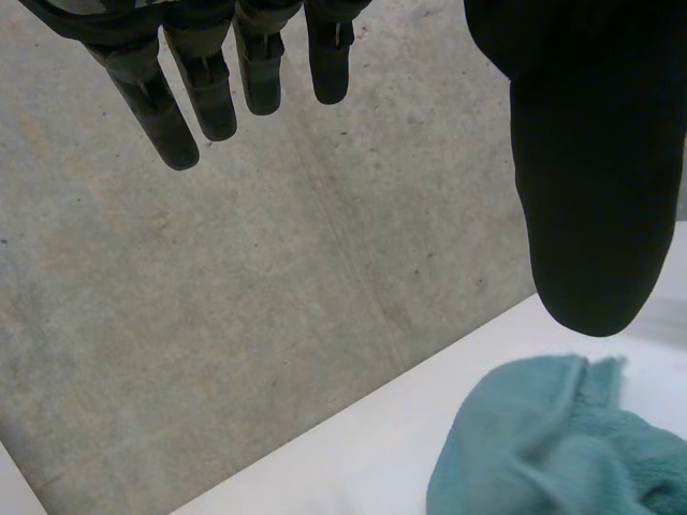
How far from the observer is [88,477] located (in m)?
0.617

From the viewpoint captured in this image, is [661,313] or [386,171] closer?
[661,313]

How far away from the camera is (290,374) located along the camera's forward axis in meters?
0.700

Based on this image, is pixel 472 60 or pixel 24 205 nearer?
pixel 24 205

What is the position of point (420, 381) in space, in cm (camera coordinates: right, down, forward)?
(12.7, 20.2, 70.7)

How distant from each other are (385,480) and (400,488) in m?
0.030

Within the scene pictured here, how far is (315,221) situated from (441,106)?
318mm

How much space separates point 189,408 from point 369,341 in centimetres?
31.2

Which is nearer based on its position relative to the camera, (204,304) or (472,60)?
(204,304)

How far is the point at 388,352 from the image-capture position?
750 millimetres

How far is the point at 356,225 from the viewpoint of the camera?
2.379 feet

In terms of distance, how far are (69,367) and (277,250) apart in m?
0.346

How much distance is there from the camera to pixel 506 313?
807 mm

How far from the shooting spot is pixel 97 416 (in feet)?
2.026

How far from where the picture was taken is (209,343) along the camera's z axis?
661mm

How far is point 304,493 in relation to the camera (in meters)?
0.573

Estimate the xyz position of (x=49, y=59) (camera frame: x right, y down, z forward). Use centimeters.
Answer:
(-41.1, -28.1, 58.2)

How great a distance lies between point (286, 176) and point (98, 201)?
0.279m

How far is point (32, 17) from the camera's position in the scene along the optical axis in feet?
1.883

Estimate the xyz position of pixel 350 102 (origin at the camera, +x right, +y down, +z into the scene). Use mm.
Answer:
(10, -269, 713)

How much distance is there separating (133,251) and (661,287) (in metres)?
0.821
